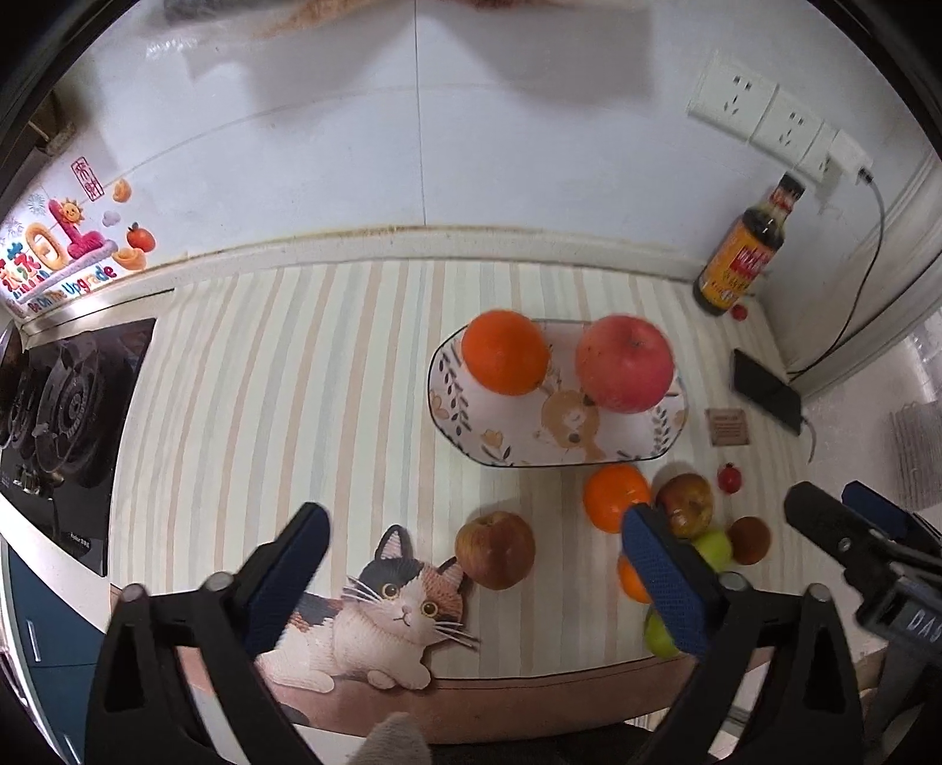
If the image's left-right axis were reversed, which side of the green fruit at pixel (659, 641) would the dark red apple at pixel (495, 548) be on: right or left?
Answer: Right.
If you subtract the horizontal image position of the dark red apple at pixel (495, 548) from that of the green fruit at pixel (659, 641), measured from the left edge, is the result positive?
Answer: Yes.
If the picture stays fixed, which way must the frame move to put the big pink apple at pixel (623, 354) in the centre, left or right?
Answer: Right.
